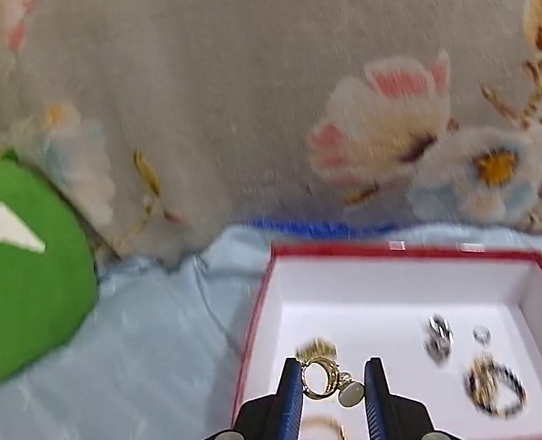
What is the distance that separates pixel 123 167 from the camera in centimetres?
49.1

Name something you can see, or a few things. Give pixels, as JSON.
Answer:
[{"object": "gold ring", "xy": [321, 379]}]

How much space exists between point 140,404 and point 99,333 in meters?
0.135

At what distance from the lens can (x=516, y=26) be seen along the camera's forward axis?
0.343 meters

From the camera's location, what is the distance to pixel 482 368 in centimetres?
34.1

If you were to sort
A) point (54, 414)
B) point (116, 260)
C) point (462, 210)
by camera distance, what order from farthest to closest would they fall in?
1. point (116, 260)
2. point (462, 210)
3. point (54, 414)

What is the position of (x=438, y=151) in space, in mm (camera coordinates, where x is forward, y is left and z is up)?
(462, -214, 94)

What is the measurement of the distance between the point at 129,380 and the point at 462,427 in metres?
0.355

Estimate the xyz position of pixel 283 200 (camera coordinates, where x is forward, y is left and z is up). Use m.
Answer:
(0.531, -0.017, 0.027)

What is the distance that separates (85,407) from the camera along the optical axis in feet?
1.156

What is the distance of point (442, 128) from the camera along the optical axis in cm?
44.1

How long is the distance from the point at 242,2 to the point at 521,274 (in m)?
0.453

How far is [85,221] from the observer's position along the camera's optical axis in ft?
1.758

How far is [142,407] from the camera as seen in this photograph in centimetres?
35.2

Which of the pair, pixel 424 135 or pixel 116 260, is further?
pixel 116 260

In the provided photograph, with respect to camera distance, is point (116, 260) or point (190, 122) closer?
point (190, 122)

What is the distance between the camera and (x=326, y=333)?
423 millimetres

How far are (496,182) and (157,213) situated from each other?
484 mm
